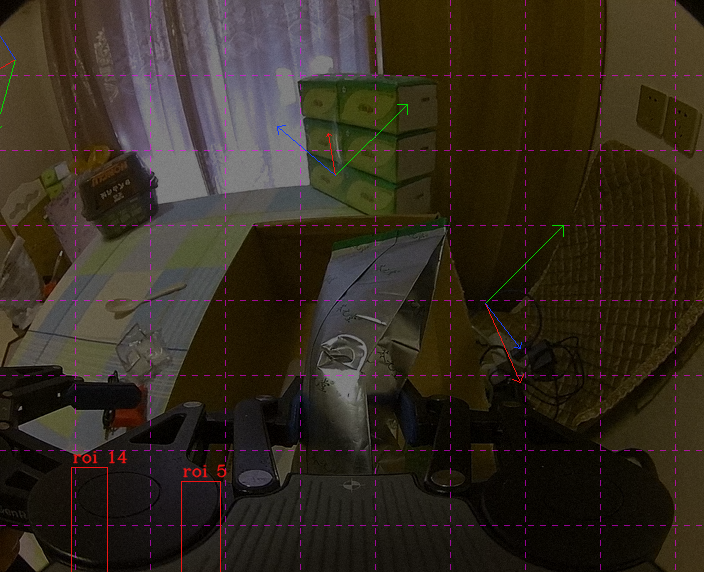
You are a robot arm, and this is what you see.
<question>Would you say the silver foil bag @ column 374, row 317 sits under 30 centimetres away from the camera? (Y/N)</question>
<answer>Y</answer>
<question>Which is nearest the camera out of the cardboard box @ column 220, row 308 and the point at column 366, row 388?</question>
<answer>the point at column 366, row 388</answer>
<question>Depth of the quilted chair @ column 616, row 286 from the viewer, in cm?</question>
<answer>47.2 centimetres</answer>
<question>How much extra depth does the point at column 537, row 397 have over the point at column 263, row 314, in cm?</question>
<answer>24.4 centimetres</answer>
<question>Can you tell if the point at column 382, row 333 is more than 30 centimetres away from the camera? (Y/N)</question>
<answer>N</answer>
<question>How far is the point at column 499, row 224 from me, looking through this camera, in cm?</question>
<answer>76.2 centimetres</answer>
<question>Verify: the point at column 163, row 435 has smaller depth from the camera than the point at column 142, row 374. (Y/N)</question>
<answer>Y</answer>
